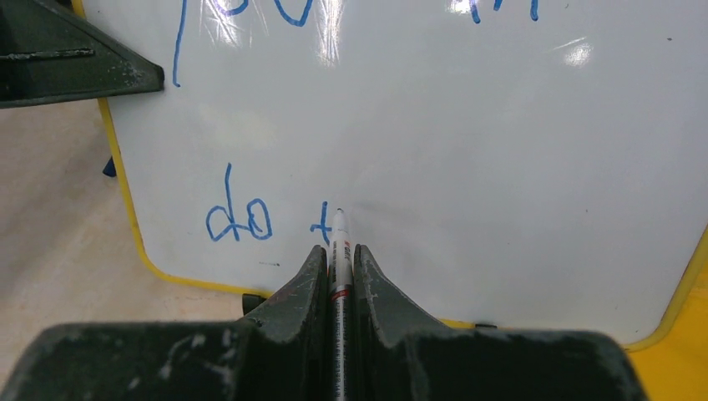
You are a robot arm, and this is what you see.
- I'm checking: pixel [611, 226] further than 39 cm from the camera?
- no
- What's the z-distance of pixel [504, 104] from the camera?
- around 17.7 cm
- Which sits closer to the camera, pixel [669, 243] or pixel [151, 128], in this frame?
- pixel [669, 243]
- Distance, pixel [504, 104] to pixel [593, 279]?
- around 11.4 cm
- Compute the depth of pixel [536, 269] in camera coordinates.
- around 20.8 cm
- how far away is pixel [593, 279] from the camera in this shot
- around 20.3 cm
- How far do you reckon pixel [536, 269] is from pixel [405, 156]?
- around 10.1 cm
